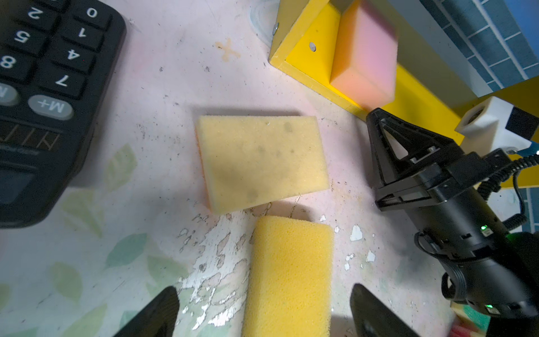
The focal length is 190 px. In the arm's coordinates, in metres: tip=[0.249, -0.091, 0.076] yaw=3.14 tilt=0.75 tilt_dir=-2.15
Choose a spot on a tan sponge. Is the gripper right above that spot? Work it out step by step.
Tan sponge: pixel (262, 160)
Going straight down, the gripper lands at: (221, 262)
Error right in the image ~ 0.026 m
Error up in the image ~ 0.078 m
Image right, in the arm's axes = (cos(yaw), sin(yaw)) = (cos(3.14), sin(3.14)) = (-1.000, 0.002)
Image up, in the arm's axes = (-sin(yaw), cos(yaw)) = (-0.002, -1.000)
Move = error right * image right + error up * image up = 0.026 * (-1.000, 0.002) + 0.078 * (-0.002, -1.000) = (-0.026, -0.078) m
Goal = tip + move = (0.249, -0.091) + (-0.026, -0.078) = (0.223, -0.169) m
Distance to move = sqrt((-0.026)**2 + (-0.078)**2) = 0.082 m
Lined up (within 0.02 m)? 0.082 >= 0.02, so no
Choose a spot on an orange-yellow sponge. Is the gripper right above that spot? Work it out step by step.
Orange-yellow sponge: pixel (288, 277)
Going straight down, the gripper lands at: (221, 262)
Error right in the image ~ 0.046 m
Error up in the image ~ -0.010 m
Image right, in the arm's axes = (cos(yaw), sin(yaw)) = (cos(3.14), sin(3.14)) = (-1.000, 0.002)
Image up, in the arm's axes = (-sin(yaw), cos(yaw)) = (-0.002, -1.000)
Move = error right * image right + error up * image up = 0.046 * (-1.000, 0.002) + (-0.010) * (-0.002, -1.000) = (-0.046, 0.010) m
Goal = tip + move = (0.249, -0.091) + (-0.046, 0.010) = (0.203, -0.081) m
Distance to move = sqrt((-0.046)**2 + 0.010**2) = 0.047 m
Lined up (within 0.02 m)? 0.047 >= 0.02, so no
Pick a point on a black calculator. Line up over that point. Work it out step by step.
Black calculator: pixel (43, 87)
Going straight down, the gripper lands at: (221, 262)
Error right in the image ~ -0.106 m
Error up in the image ~ 0.102 m
Image right, in the arm's axes = (cos(yaw), sin(yaw)) = (cos(3.14), sin(3.14)) = (-1.000, 0.002)
Image up, in the arm's axes = (-sin(yaw), cos(yaw)) = (-0.002, -1.000)
Move = error right * image right + error up * image up = -0.106 * (-1.000, 0.002) + 0.102 * (-0.002, -1.000) = (0.106, -0.102) m
Goal = tip + move = (0.249, -0.091) + (0.106, -0.102) = (0.355, -0.193) m
Distance to move = sqrt(0.106**2 + (-0.102)**2) = 0.147 m
Lined up before the move (within 0.02 m)? 0.147 >= 0.02, so no
